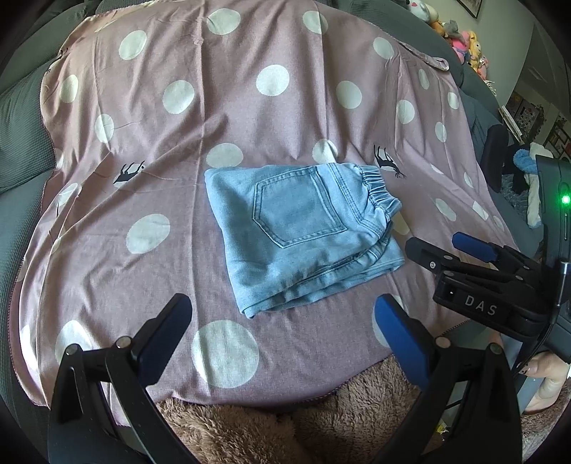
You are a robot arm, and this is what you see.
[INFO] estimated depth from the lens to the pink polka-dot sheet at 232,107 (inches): 15
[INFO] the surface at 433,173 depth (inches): 19
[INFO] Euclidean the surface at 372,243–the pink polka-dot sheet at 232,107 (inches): 14
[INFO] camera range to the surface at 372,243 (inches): 10
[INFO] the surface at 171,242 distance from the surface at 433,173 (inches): 24
